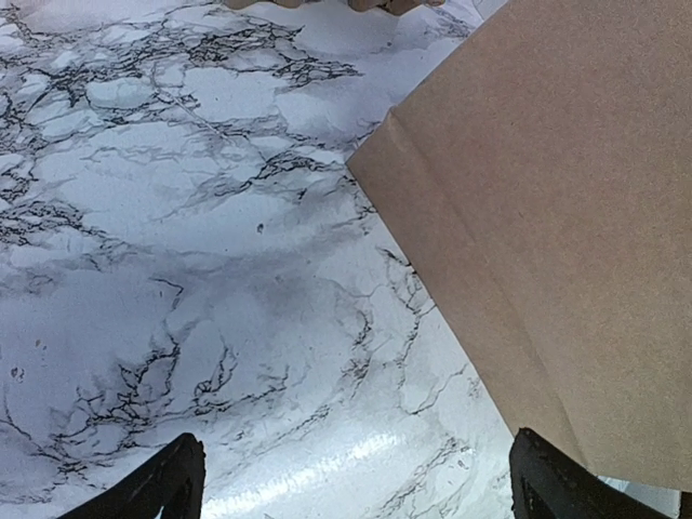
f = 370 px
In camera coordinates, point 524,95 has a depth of 0.11 m.
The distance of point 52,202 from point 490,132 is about 0.20 m.
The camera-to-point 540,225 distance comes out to 0.14 m.
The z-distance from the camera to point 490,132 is 0.13 m.
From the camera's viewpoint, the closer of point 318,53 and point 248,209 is point 248,209.
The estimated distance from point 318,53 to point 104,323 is 0.22 m.
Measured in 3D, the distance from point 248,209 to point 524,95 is 0.14 m.
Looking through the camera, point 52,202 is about 0.13 m away.
